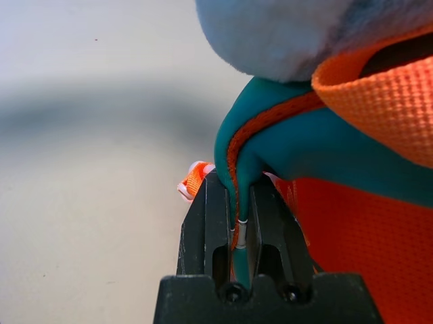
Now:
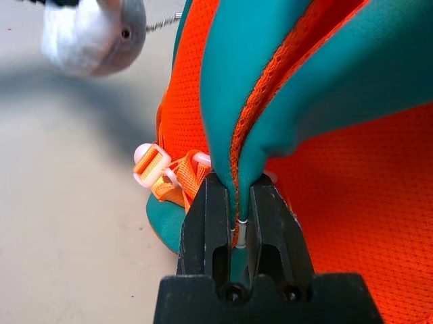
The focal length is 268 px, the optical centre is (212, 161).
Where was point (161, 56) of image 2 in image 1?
[233, 83]
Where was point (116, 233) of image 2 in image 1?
[174, 257]
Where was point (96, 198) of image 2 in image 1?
[160, 217]
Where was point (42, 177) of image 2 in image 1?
[116, 188]
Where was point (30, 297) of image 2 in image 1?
[94, 303]
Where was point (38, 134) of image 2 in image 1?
[116, 146]
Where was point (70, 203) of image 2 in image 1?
[137, 218]
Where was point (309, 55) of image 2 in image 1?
moved
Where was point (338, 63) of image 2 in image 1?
moved
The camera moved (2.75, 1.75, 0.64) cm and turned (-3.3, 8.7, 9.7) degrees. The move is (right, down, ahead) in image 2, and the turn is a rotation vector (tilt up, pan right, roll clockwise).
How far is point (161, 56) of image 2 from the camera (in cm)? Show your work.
Match in image 1: (233, 83)
Lens distortion: small
With the camera's turn undone = (233, 83) rotated by (3.3, -8.7, -9.7) degrees = (177, 67)
Shift in x = 177 − 161 = 16 px
Pixels from centre = 177 − 212 = -35 px
Depth = (focal length × move right − pixels from centre × move ahead) / shift = (268 × 2.75 − (-35) × 0.64) / 16 = (737 − (-22.4)) / 16 = 759.4 / 16 = 47.5 cm
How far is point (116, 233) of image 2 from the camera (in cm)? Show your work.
Match in image 1: (174, 257)
Lens distortion: small
With the camera's turn undone = (174, 257) rotated by (3.3, -8.7, -9.7) degrees = (148, 251)
Shift in x = 148 − 116 = 32 px
Pixels from centre = 148 − 212 = -64 px
Depth = (focal length × move right − pixels from centre × move ahead) / shift = (268 × 2.75 − (-64) × 0.64) / 32 = (737 − (-40.96)) / 32 = 777.96 / 32 = 24.3 cm
